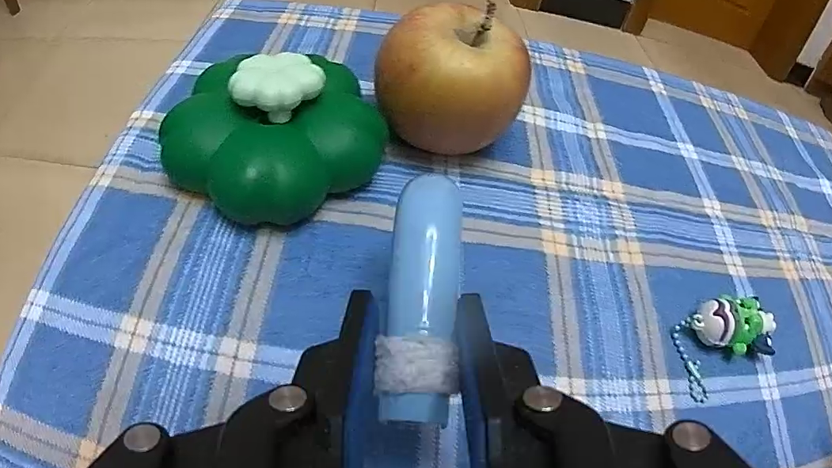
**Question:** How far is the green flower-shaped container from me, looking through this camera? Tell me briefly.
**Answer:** Close to 16.9 cm.

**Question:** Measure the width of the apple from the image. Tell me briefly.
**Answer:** Looks like 6.6 cm.

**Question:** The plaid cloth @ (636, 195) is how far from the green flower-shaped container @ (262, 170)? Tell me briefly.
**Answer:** roughly 17.7 cm

